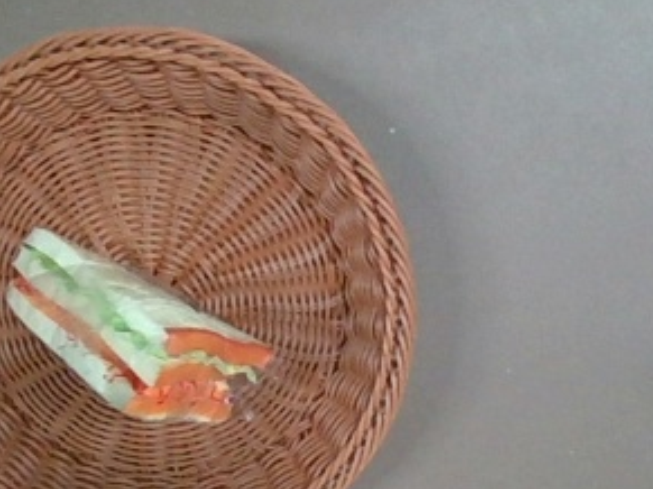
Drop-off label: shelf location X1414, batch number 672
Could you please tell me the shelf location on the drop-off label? X1414.
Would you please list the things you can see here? I can see a woven basket, a wrapped sandwich-like item and a grey surface.
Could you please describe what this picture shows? A wrapped item that looks like a sandwich, with green and orange layers, lies in a round woven basket on a plain grey surface.
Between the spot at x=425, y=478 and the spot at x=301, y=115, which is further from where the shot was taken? spot at x=425, y=478
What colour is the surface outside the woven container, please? Grey.
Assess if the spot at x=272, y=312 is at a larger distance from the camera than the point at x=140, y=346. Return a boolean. true
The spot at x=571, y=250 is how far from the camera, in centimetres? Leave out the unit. 51.0
